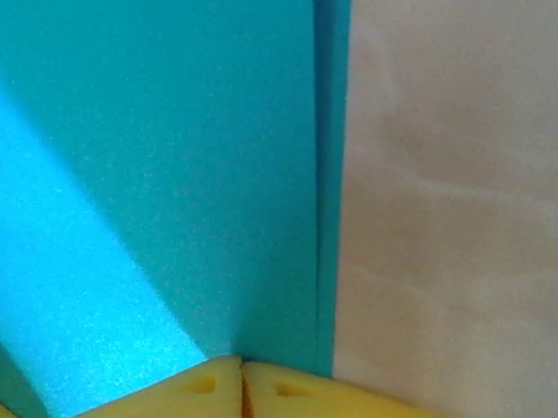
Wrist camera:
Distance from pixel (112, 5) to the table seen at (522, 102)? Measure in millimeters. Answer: 50
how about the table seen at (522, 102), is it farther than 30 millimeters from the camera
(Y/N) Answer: Y
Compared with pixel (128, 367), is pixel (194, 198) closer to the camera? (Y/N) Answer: Y
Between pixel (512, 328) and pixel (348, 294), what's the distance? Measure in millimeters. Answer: 18
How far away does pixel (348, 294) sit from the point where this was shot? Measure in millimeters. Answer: 69
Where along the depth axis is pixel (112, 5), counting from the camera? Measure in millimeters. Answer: 71
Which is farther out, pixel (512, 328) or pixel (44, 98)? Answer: pixel (44, 98)
